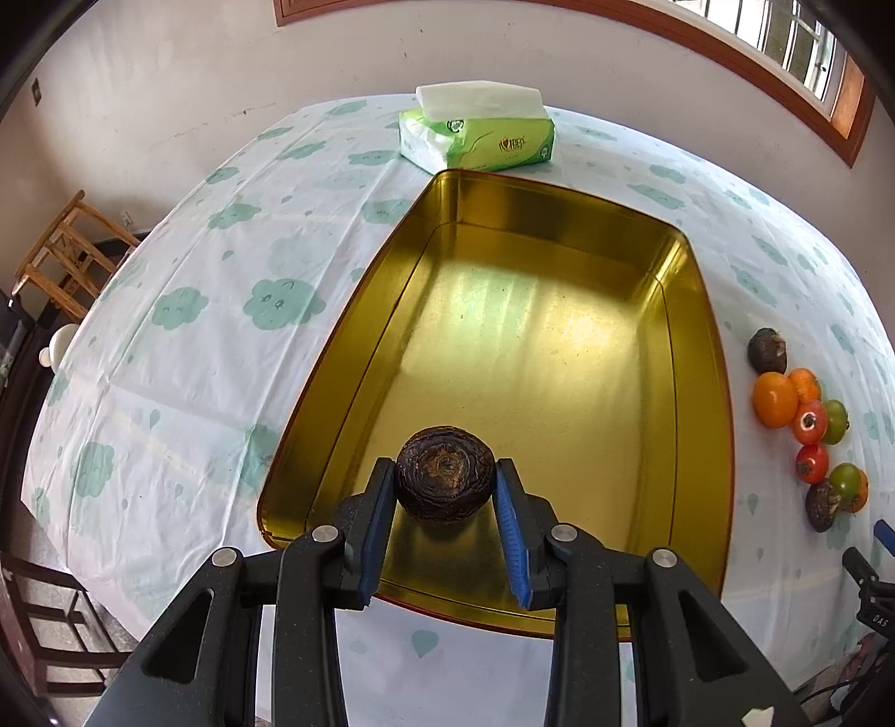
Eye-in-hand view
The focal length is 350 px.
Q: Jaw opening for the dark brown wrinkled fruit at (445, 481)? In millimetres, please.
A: Approximately 33 mm
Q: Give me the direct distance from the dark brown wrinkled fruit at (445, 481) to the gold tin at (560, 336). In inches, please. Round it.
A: Approximately 5 in
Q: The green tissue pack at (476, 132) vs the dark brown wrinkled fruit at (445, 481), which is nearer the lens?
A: The dark brown wrinkled fruit
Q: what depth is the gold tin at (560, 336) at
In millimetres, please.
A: Approximately 194 mm
